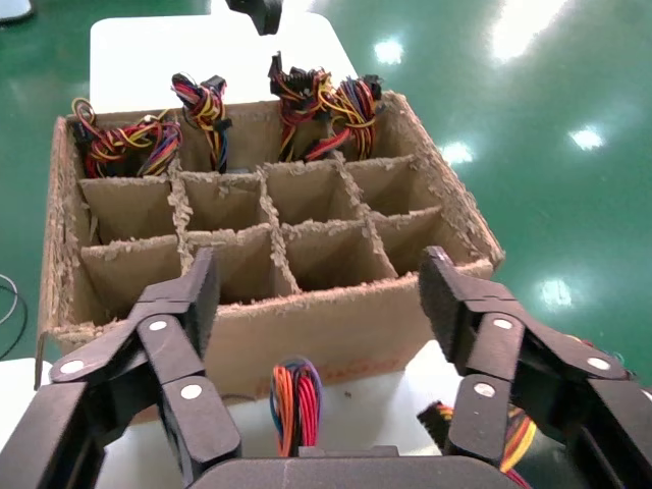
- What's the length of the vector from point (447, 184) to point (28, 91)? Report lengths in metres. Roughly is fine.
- around 2.12 metres
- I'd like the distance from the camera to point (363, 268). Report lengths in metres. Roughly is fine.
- around 0.46 metres
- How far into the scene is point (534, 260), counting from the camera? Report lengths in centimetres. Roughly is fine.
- around 172 centimetres
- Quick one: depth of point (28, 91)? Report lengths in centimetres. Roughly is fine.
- around 188 centimetres
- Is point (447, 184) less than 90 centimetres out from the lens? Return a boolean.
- true
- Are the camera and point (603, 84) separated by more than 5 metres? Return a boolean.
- false
